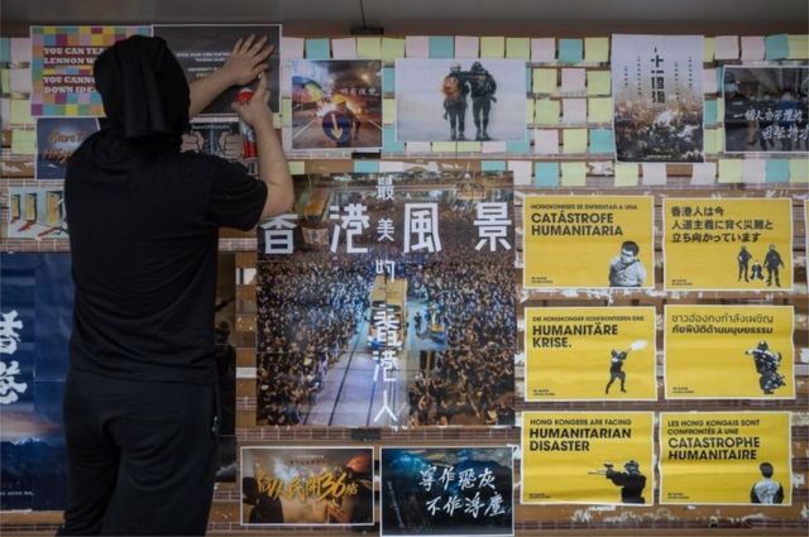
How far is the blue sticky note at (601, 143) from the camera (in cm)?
347.5
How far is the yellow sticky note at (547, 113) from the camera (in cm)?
346.7
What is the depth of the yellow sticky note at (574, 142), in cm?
346.7
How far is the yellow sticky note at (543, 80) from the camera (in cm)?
346.9
